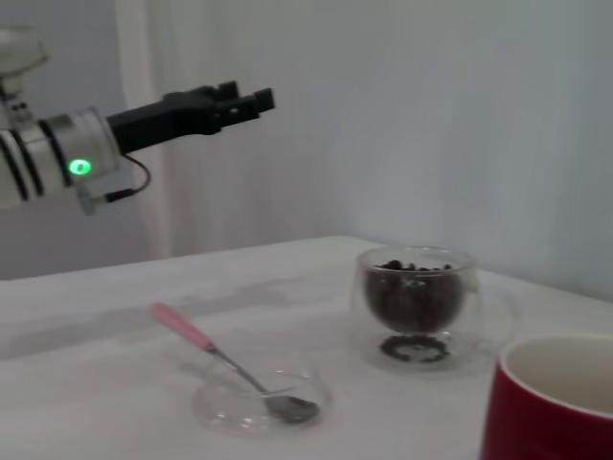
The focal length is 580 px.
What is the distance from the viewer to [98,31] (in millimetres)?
1443

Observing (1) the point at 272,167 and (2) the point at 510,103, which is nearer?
(2) the point at 510,103

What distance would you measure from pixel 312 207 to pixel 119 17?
0.817 metres

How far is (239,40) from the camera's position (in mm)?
1057

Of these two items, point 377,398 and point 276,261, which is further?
point 276,261

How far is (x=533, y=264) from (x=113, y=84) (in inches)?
46.73

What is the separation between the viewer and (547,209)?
0.622m

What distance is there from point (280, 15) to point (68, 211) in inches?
35.11

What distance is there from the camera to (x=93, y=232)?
5.138ft

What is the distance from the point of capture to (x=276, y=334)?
52.4cm

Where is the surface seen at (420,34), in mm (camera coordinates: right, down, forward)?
(131, -241, 716)

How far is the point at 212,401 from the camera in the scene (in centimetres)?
40.6

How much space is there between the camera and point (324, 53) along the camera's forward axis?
87.0 centimetres

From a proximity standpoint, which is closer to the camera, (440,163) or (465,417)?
(465,417)

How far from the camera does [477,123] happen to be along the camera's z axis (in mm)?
672

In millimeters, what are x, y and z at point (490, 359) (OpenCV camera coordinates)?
(139, 101, 456)

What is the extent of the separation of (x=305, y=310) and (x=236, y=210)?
642mm
